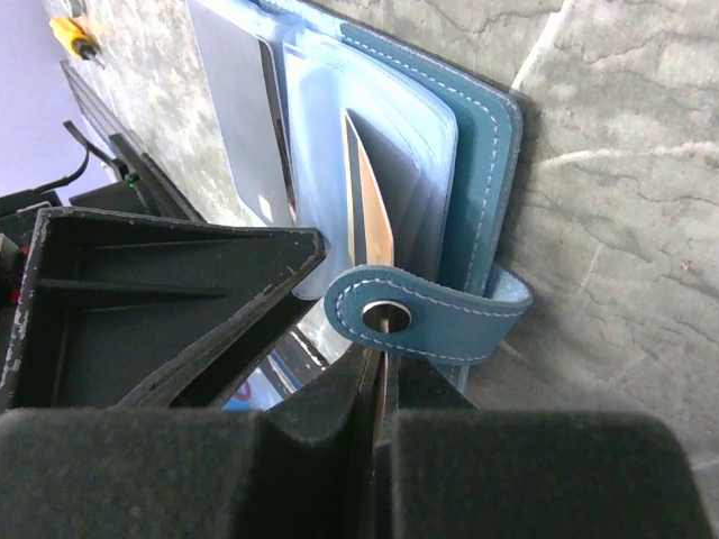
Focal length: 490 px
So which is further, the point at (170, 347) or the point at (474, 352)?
the point at (170, 347)

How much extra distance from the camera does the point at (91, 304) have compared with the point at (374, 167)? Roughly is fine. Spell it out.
two centimetres

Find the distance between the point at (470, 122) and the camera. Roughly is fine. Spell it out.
ten centimetres

